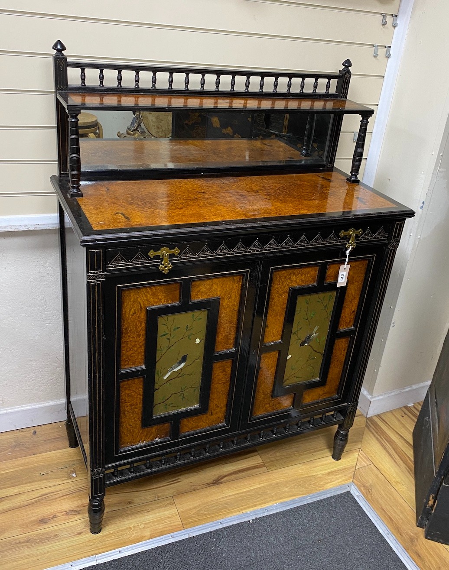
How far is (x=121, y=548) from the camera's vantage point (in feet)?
6.28

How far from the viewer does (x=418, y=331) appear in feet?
8.29

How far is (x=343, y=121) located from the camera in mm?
2256

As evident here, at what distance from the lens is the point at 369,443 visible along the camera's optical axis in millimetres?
2482

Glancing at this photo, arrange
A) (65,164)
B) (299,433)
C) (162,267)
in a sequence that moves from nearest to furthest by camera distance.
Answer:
(162,267) < (65,164) < (299,433)

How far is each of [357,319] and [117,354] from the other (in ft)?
3.01

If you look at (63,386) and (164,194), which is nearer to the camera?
(164,194)

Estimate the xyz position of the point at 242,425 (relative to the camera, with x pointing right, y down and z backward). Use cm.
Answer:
(7, 52, -202)

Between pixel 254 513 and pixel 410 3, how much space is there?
206cm

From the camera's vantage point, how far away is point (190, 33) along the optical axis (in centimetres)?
189

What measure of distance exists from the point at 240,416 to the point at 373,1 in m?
1.65

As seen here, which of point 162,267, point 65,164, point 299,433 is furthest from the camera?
point 299,433

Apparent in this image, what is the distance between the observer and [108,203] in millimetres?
1659

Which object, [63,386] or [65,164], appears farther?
[63,386]

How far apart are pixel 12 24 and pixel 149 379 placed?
119cm

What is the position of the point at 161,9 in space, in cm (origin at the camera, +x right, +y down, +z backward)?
(-21, -92, -182)

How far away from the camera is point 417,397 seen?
274cm

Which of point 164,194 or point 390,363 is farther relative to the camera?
point 390,363

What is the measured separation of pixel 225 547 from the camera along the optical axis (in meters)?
1.95

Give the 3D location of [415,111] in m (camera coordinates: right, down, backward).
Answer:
(0.76, -0.69, -2.18)

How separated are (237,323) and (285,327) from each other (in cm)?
19

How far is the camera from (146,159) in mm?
1906

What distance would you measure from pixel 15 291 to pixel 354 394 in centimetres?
140
